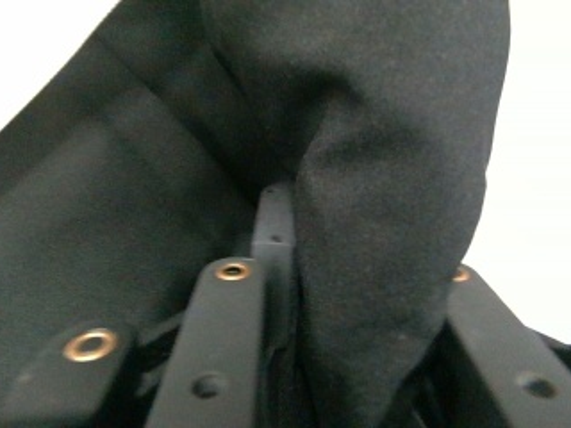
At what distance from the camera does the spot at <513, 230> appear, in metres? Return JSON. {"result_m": 0.136}
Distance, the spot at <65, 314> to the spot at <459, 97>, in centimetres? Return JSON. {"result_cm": 11.0}
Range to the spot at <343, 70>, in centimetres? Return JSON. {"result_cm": 6.2}
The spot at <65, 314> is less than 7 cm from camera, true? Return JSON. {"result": false}
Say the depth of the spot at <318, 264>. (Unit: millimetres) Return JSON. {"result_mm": 68}
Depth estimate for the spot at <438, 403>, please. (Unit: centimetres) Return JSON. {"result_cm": 6.4}
